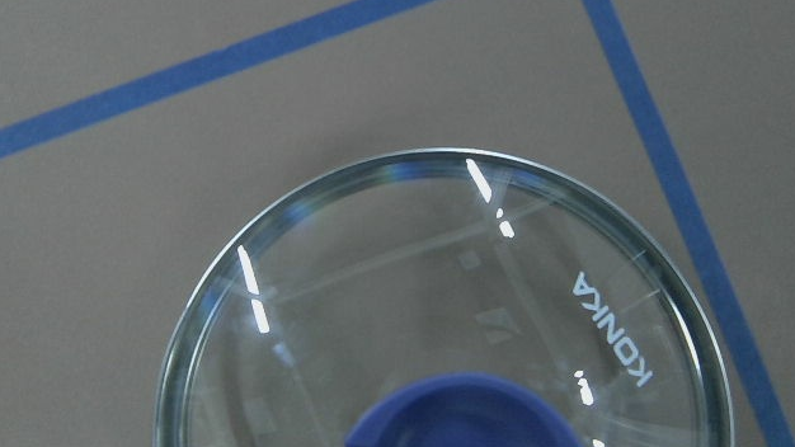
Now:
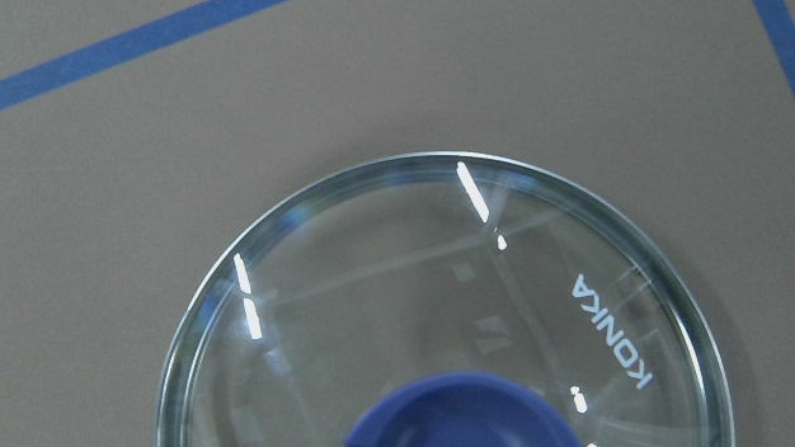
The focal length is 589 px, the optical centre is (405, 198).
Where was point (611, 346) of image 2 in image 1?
moved
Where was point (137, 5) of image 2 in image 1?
[30, 93]
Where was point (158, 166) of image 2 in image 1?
[50, 252]
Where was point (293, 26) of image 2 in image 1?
[185, 114]
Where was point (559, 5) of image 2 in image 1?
[441, 96]
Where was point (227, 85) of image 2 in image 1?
[120, 172]
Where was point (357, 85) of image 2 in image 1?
[247, 172]
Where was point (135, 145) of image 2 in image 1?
[27, 231]
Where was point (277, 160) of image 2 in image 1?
[168, 246]
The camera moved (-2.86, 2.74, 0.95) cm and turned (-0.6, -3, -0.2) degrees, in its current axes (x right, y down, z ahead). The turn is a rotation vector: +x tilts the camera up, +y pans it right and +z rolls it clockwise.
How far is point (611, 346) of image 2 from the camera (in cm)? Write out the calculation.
Same point in image 1: it moved, so can't triangulate
Depth by eye: about 19.2 cm
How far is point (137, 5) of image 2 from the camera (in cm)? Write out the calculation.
Same point in image 1: (30, 93)
Lens distortion: small
Without the rotation = (30, 93) rotated by (0.6, 3, 0.2) degrees = (72, 89)
Shift in y = 89 - 5 = 84 px
Pixels from centre = 89 - 198 = -109 px
Depth = (focal length * move down - pixels from centre * move ahead) / shift = (589 * 2.74 - (-109) * 0.95) / 84 = (1613.86 - (-103.55)) / 84 = 1717.41 / 84 = 20.4 cm
